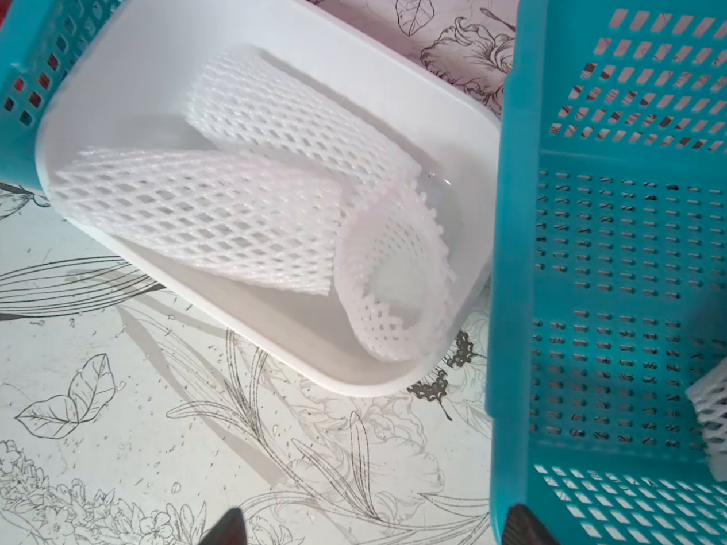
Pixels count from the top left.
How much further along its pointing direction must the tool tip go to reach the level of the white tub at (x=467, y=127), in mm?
Approximately 177 mm.
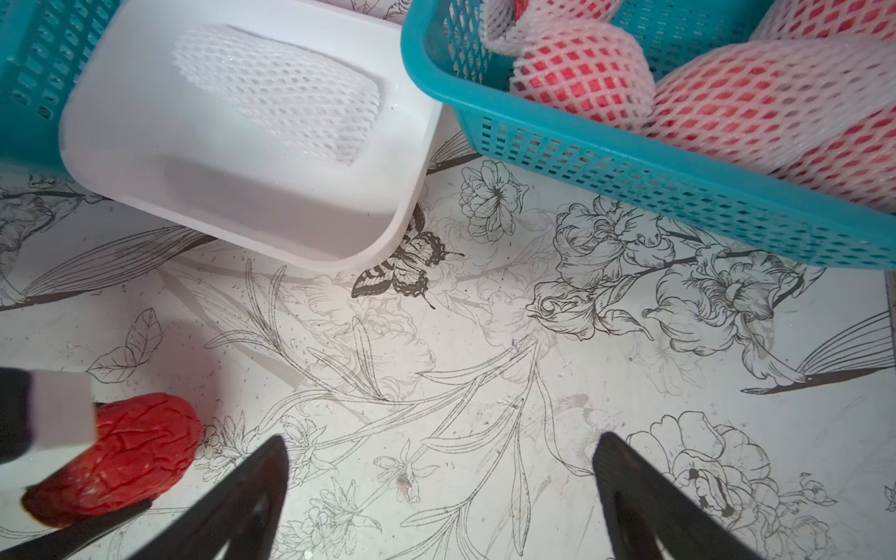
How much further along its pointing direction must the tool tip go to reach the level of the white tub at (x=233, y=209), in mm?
Approximately 194 mm.
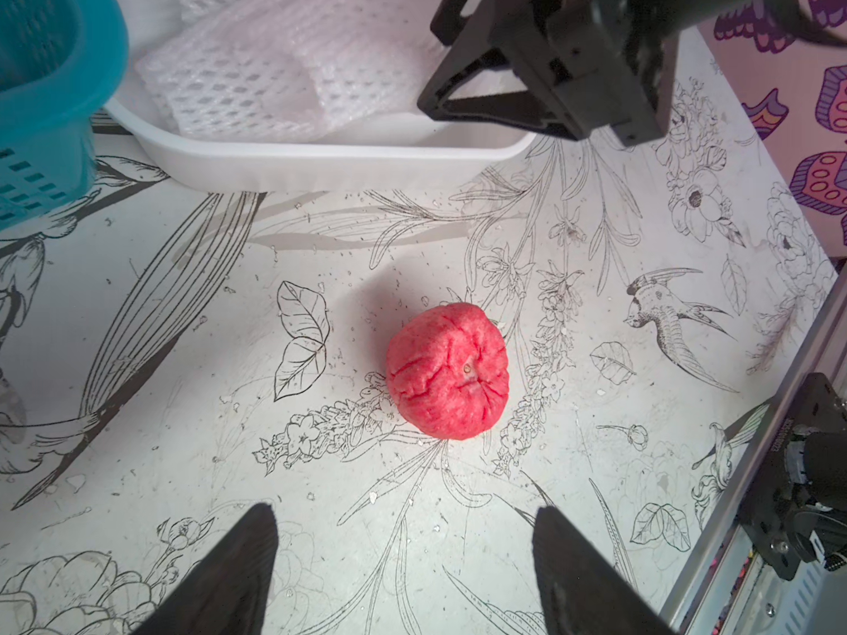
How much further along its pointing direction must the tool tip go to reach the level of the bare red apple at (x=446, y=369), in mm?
Approximately 91 mm.
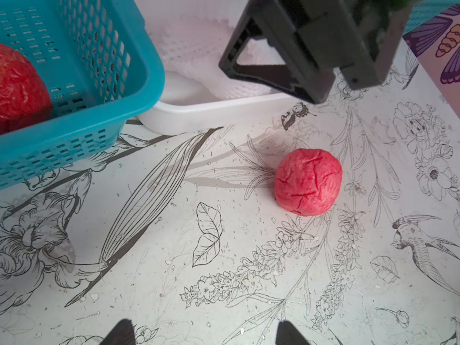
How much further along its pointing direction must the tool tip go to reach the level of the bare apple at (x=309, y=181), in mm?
Approximately 155 mm.
